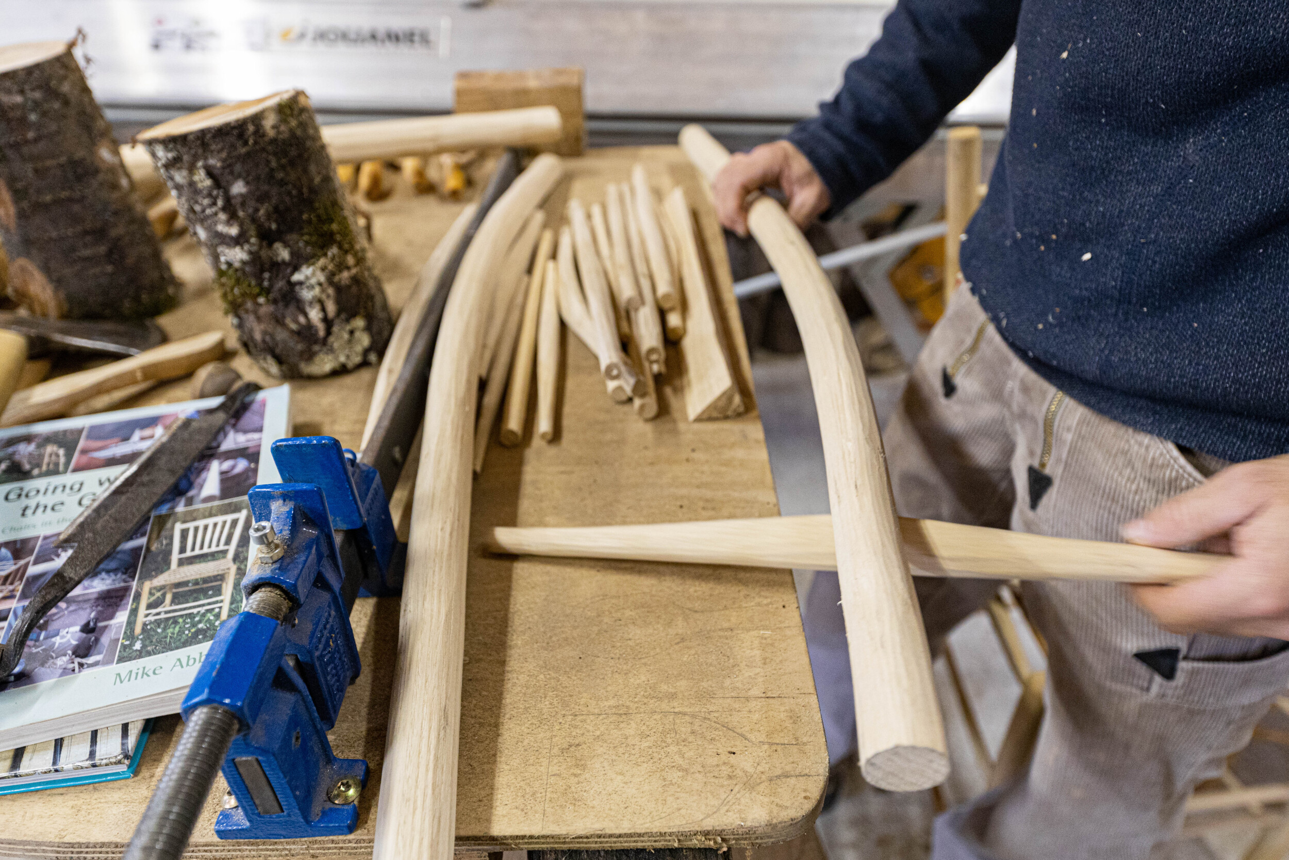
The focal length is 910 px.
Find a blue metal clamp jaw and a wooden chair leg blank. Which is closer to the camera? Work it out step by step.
Blue metal clamp jaw: pixel (298, 645), depth ≈ 43.1 cm
Wooden chair leg blank: pixel (820, 551), depth ≈ 52.8 cm
Depths: 43.1 < 52.8
Closer: blue metal clamp jaw
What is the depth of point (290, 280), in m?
0.665
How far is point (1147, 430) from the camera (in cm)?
56.8
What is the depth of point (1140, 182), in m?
0.546
